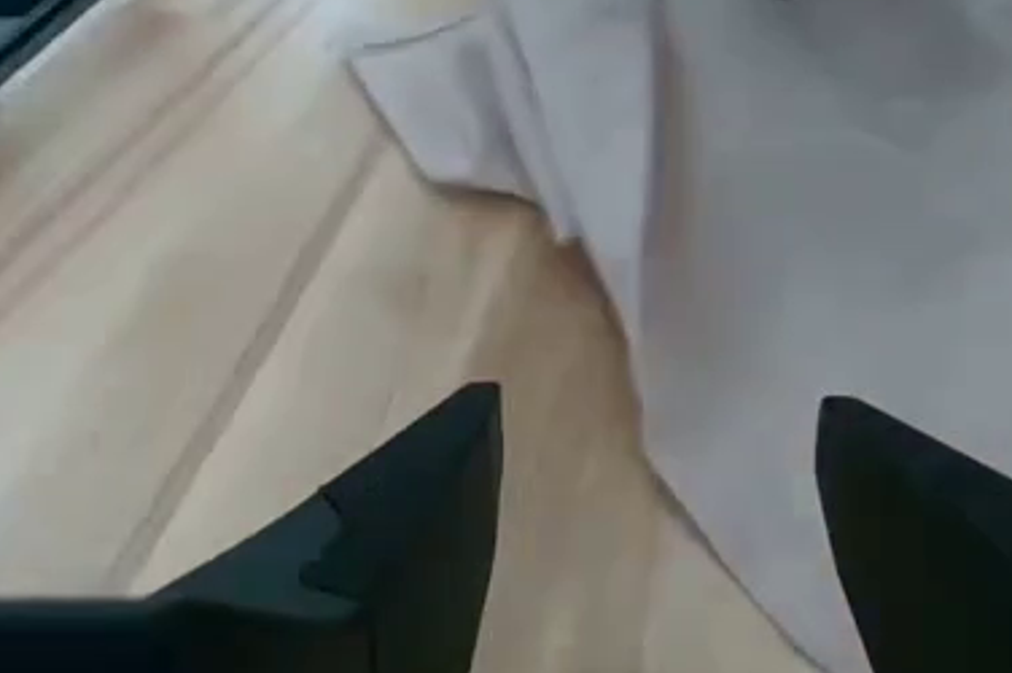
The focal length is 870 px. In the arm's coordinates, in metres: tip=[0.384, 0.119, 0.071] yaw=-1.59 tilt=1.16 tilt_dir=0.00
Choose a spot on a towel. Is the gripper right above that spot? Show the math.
Towel: pixel (900, 162)
Going straight down, the gripper lands at: (650, 668)
Error right in the picture ≈ 0.076 m
Error up in the picture ≈ 0.131 m
Picture right, in the arm's axes = (cos(yaw), sin(yaw)) = (cos(-1.59), sin(-1.59)) = (-0.019, -1.000)
Picture up, in the arm's axes = (-sin(yaw), cos(yaw)) = (1.000, -0.019)
Move = error right × picture right + error up × picture up = 0.076 × (-0.019, -1.000) + 0.131 × (1.000, -0.019) = (0.130, -0.078) m
New position = tip + move = (0.384, 0.119) + (0.130, -0.078) = (0.514, 0.041) m
Length of the move = √(0.130² + (-0.078)²) = 0.152 m
Lined up (within 0.02 m)? 0.152 ≥ 0.02, so no
